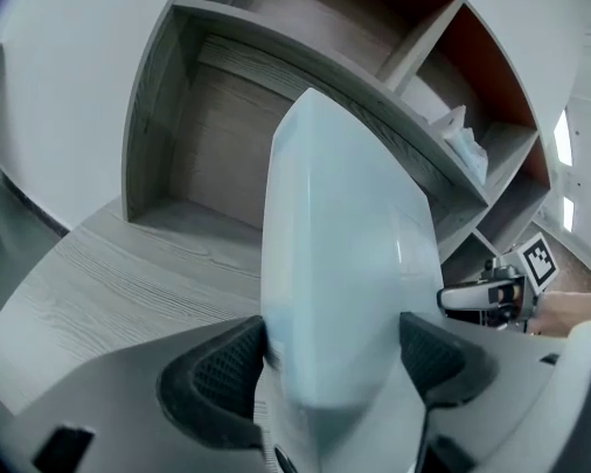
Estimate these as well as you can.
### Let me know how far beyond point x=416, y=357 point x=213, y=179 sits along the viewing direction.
~30.2 centimetres

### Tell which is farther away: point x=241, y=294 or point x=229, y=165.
point x=229, y=165

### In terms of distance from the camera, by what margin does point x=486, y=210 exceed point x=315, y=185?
~16.2 centimetres

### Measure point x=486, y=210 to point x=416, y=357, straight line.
~39.6 centimetres

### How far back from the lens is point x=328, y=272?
~6.7 centimetres

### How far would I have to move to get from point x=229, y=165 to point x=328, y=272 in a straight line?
~35.1 centimetres

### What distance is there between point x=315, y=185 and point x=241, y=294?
~25.2 centimetres

